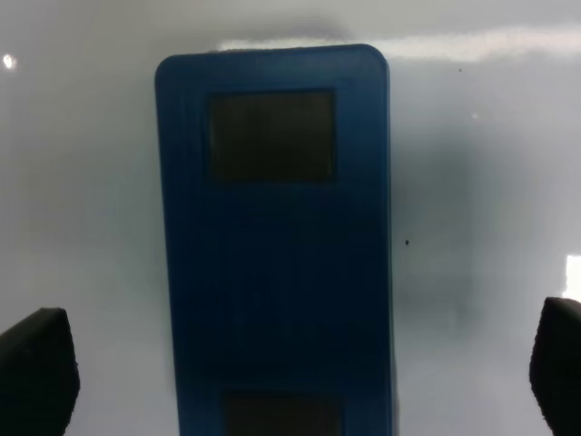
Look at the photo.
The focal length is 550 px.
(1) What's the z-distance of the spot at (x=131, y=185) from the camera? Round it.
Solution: Roughly 6 in from the viewpoint.
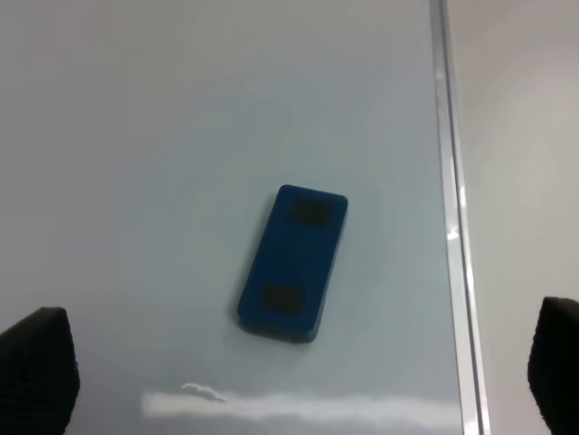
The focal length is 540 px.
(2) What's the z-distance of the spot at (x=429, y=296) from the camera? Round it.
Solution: Roughly 15 in from the viewpoint.
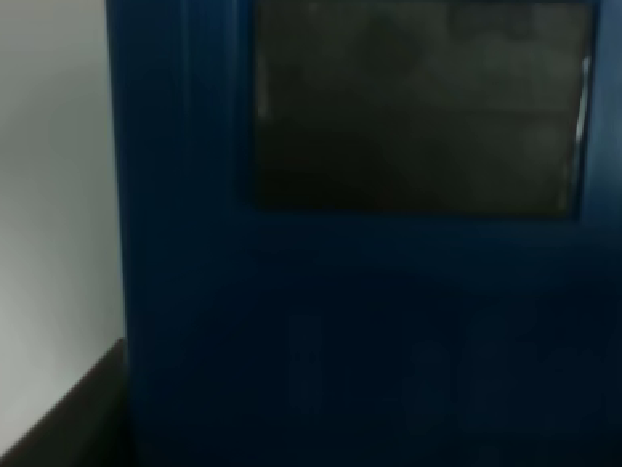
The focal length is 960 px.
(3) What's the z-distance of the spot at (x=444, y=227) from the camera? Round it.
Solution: Roughly 4 in from the viewpoint.
